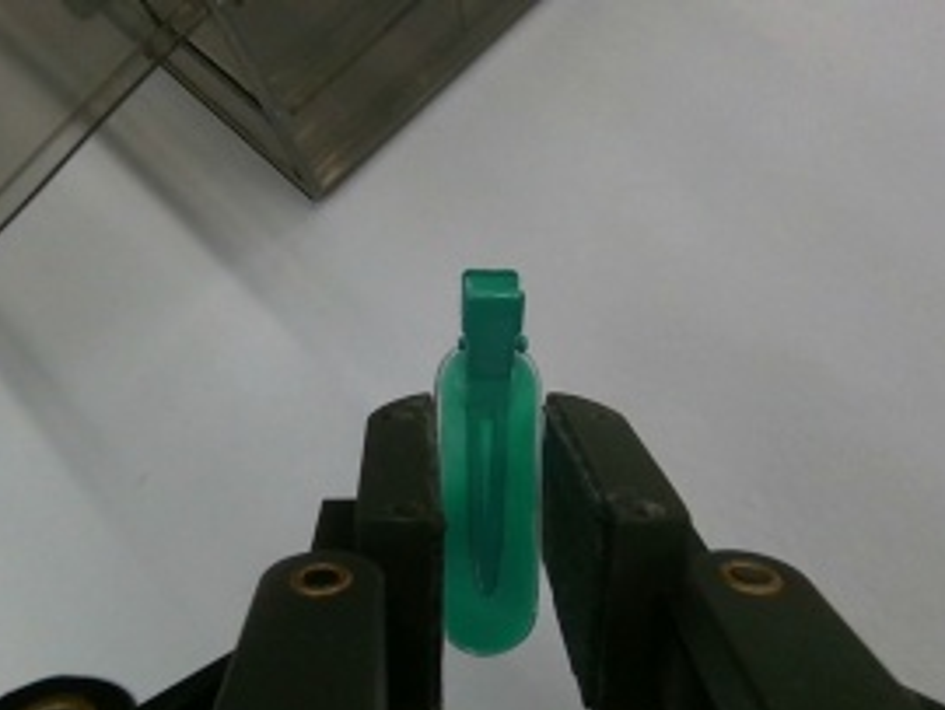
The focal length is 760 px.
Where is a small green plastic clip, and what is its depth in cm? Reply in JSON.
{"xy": [491, 480], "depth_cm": 9.5}
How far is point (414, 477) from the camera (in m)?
0.085
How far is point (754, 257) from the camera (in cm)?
19.0
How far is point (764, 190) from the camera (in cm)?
19.4
